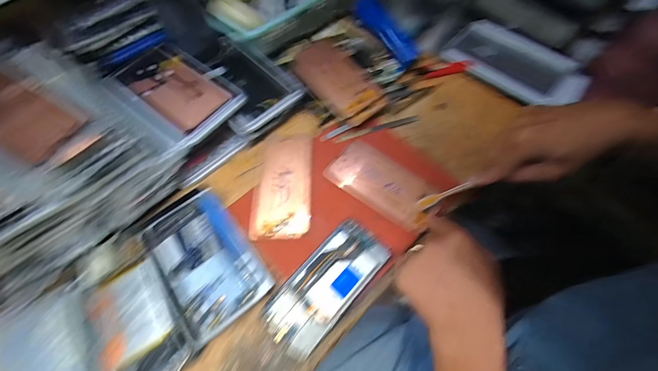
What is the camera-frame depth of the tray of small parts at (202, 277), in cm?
35.7
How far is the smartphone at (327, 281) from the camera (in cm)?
33.6
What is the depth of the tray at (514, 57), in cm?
46.0
